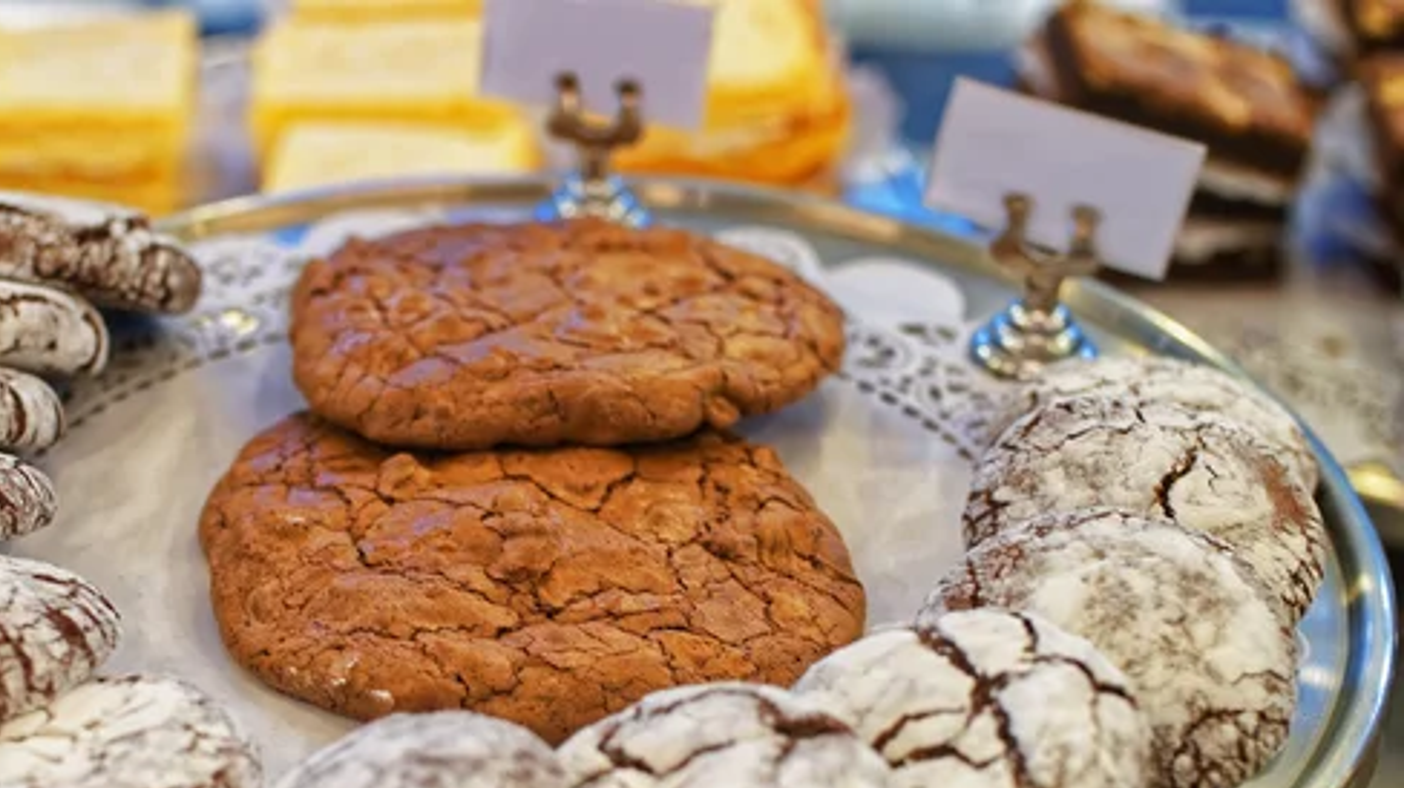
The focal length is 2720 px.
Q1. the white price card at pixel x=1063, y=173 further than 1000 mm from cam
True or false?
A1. false

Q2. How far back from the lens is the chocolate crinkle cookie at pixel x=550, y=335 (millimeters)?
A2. 589

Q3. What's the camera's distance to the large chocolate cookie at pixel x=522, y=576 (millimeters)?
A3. 541

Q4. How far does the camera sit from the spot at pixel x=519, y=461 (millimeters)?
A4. 575

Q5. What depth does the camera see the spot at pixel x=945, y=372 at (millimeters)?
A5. 633

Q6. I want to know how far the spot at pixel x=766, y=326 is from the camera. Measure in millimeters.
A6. 602

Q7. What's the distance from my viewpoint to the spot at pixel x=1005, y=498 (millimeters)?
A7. 534

